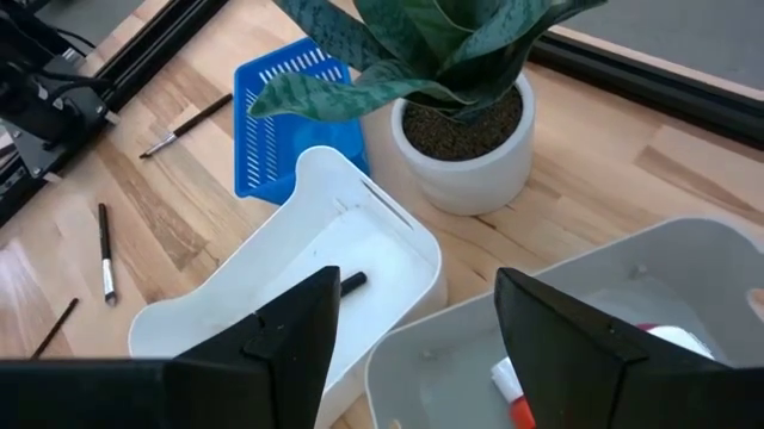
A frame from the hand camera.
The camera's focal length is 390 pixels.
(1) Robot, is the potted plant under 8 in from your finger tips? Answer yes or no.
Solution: yes
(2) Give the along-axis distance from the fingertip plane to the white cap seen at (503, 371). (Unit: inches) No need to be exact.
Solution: approx. 3 in
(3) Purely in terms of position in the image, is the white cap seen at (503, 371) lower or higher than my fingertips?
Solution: lower
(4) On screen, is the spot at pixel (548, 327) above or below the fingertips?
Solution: below
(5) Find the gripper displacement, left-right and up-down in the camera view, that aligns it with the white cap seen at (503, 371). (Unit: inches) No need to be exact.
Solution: right by 2 in / down by 4 in
